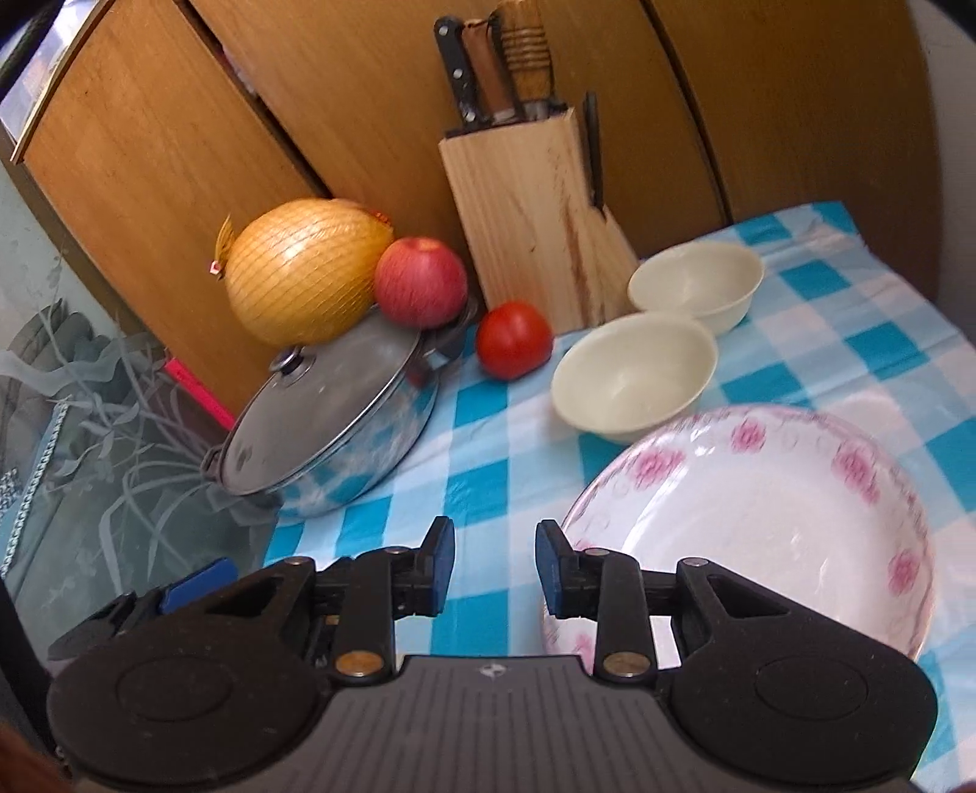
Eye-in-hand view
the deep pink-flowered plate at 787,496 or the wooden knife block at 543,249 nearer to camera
deep pink-flowered plate
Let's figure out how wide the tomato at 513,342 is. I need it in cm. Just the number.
6.7
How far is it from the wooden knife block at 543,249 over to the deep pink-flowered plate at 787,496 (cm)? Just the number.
27.5
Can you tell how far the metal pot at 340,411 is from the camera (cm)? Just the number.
34.2
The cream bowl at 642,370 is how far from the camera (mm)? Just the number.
324
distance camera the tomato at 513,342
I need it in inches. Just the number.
14.9
